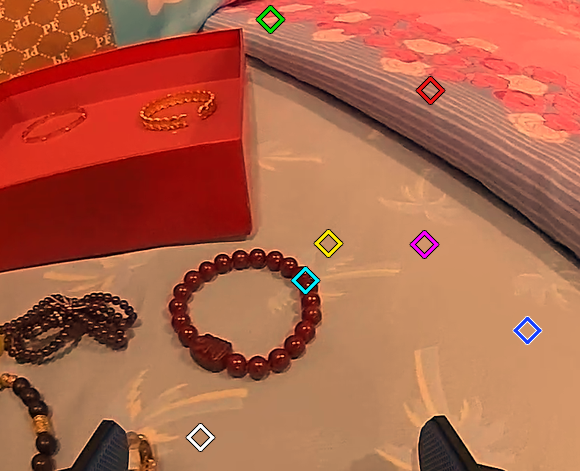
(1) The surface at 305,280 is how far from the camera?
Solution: 7.1 in.
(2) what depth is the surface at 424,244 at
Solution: 7.9 in.
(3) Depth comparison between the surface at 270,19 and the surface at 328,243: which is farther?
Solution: The surface at 270,19.
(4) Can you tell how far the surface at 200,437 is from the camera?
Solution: 5.2 in.
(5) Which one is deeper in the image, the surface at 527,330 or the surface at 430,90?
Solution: The surface at 430,90.
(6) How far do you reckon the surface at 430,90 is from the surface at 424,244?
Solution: 4.3 in.
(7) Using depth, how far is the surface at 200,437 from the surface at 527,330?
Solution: 5.0 in.
